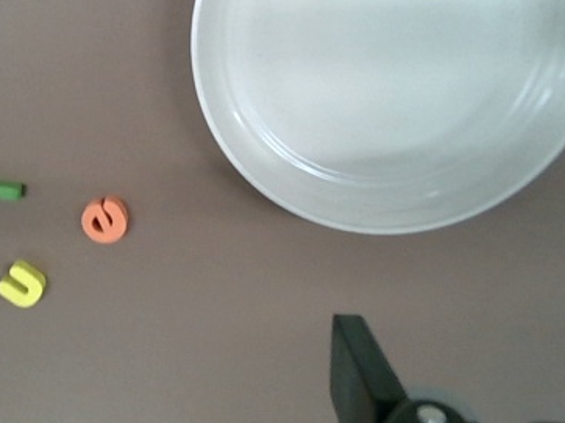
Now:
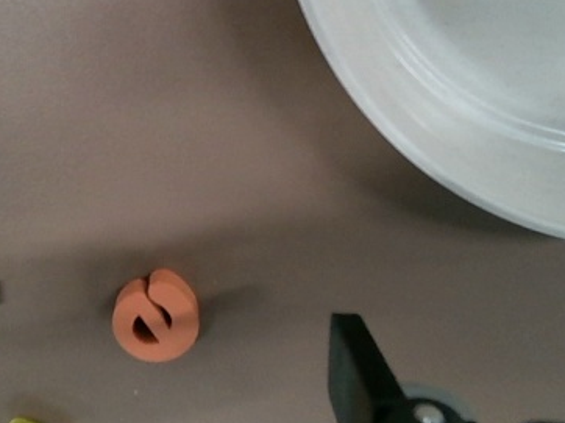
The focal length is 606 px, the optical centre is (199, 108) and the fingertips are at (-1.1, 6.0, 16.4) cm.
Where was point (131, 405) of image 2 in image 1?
[83, 264]
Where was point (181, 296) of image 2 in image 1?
[119, 211]
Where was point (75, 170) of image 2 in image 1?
[77, 135]
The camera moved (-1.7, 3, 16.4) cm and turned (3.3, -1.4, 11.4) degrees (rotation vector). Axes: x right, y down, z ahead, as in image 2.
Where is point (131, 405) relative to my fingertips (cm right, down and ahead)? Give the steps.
Match in image 1: (83, 264)
Lens distortion: small
Corrected for the turn = (83, 264) rotated by (-3.3, 1.4, -11.4) degrees = (133, 320)
Disparity in y = 320 - 405 = -85 px
Pixels from centre = 320 - 108 = 212 px
Depth = (focal length * move down - pixels from centre * move ahead) / disparity = (606 * 3 - 212 * 16.4) / (-85) = (1818 - 3476.8) / (-85) = -1658.8 / (-85) = 19.5 cm
Right of the camera = (x - centre x) * depth / focal length = (131 - 199) * 19.5 / 606 = -2.2 cm
Down from the camera = (y - centre y) * depth / focal length = (405 - 108) * 19.5 / 606 = 9.6 cm
Offset = (right, down, depth) - fingertips = (-2.2, 9.6, 19.5) - (-1.1, 6.0, 16.4) = (-1.1, 3.6, 3.1) cm
If I closed now, would that point be between the fingertips? no
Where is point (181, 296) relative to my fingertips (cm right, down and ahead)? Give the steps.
Match in image 1: (119, 211)
Lens distortion: small
Corrected for the turn = (119, 211) rotated by (-3.3, 1.4, -11.4) degrees = (159, 259)
Disparity in y = 259 - 296 = -37 px
Pixels from centre = 259 - 108 = 151 px
Depth = (focal length * move down - pixels from centre * move ahead) / disparity = (606 * 3 - 151 * 16.4) / (-37) = (1818 - 2476.4) / (-37) = -658.4 / (-37) = 17.8 cm
Right of the camera = (x - centre x) * depth / focal length = (181 - 199) * 17.8 / 606 = -0.5 cm
Down from the camera = (y - centre y) * depth / focal length = (296 - 108) * 17.8 / 606 = 5.5 cm
Offset = (right, down, depth) - fingertips = (-0.5, 5.5, 17.8) - (-1.1, 6.0, 16.4) = (0.6, -0.5, 1.4) cm
If I closed now, would that point be between the fingertips? maybe
